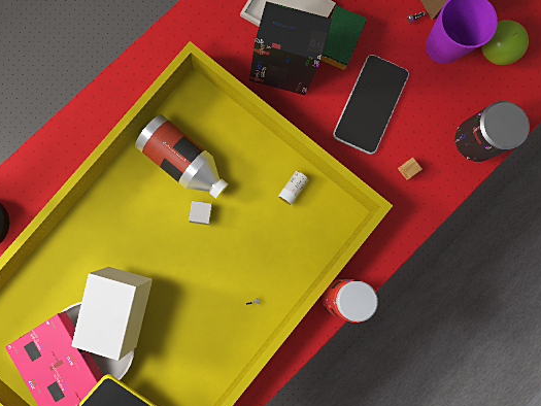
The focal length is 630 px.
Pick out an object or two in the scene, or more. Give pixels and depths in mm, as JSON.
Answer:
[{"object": "box", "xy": [111, 312], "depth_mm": 855}, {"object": "battery", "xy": [294, 188], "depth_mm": 997}]

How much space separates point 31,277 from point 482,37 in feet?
2.630

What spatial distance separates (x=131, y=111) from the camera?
0.944 m

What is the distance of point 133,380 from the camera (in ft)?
3.178

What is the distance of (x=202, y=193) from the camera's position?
3.316 ft

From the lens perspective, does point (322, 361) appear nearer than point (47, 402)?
No

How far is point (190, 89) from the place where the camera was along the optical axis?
1.029m

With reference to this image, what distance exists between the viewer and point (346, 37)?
1.031 metres

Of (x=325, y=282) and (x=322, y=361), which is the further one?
(x=322, y=361)

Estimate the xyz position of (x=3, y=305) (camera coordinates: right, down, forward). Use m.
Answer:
(-0.420, 0.162, 0.966)

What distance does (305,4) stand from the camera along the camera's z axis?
106.0 cm

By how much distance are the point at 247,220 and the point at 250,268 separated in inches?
3.06

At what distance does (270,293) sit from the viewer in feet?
3.283

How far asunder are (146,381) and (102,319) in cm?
16.7

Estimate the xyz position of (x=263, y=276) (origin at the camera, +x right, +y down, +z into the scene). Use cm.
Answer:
(-1.2, 11.7, 100.3)

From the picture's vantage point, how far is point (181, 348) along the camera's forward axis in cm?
98.0

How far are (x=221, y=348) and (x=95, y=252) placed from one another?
25.0 cm
